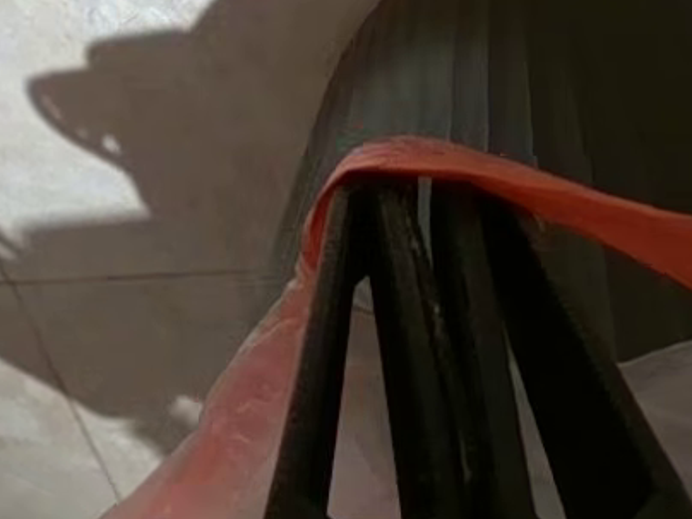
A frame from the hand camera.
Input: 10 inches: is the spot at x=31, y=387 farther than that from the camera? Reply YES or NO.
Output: YES.
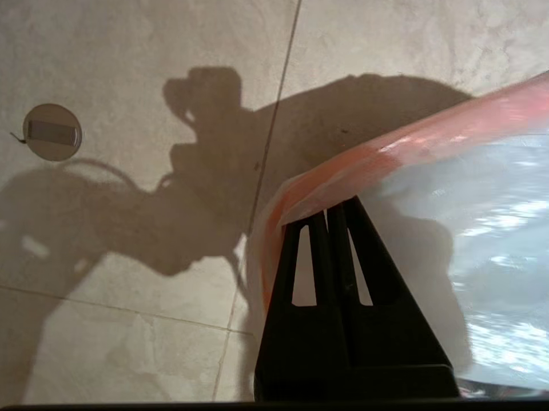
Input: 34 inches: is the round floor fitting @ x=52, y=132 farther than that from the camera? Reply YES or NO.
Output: NO.
